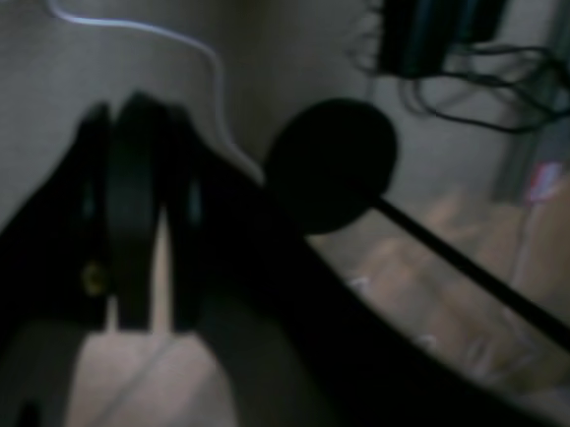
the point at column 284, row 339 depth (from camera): 6.7 cm.
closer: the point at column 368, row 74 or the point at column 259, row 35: The point at column 259, row 35.
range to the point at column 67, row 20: 29.7 cm.
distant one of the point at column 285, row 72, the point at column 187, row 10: The point at column 285, row 72.
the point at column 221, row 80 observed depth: 37.3 cm.
